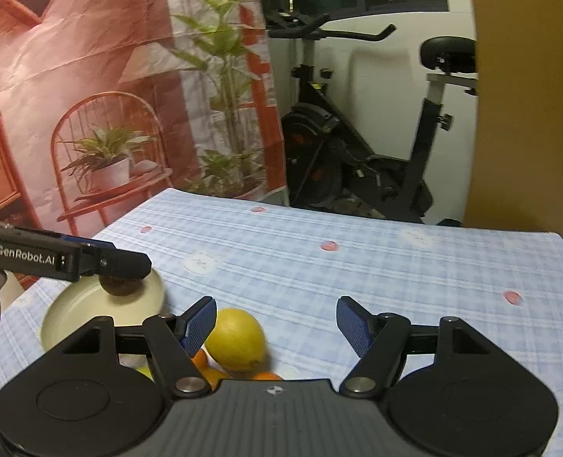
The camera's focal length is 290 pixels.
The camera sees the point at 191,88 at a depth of 91 centimeters.
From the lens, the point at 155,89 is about 84 centimeters away.
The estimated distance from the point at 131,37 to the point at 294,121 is 78 centimeters.
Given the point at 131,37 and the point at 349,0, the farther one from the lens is the point at 349,0.
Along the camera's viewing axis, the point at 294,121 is 123 centimeters out.
